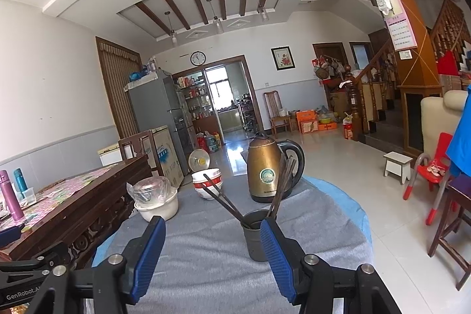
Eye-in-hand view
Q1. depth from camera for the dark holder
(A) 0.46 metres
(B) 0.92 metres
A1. (A)

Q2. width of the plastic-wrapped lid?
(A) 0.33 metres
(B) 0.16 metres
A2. (B)

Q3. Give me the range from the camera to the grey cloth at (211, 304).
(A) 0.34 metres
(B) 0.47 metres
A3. (A)

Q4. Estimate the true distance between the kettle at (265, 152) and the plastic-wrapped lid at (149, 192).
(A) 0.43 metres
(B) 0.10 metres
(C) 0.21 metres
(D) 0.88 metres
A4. (A)

